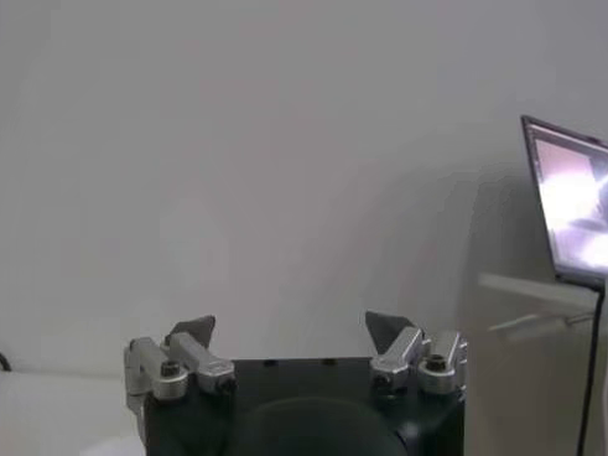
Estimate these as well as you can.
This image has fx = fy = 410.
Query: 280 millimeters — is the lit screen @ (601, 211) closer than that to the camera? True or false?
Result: false
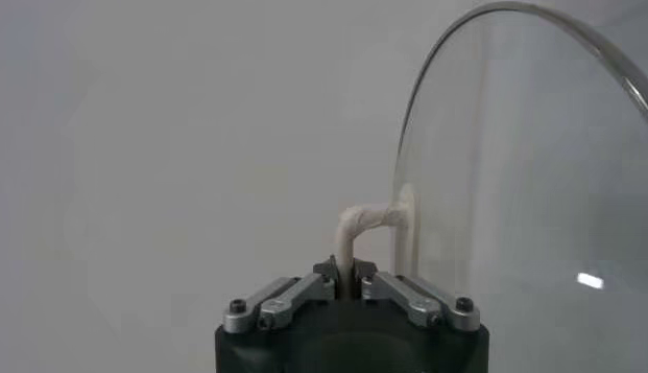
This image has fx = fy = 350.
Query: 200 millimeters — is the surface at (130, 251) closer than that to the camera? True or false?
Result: false
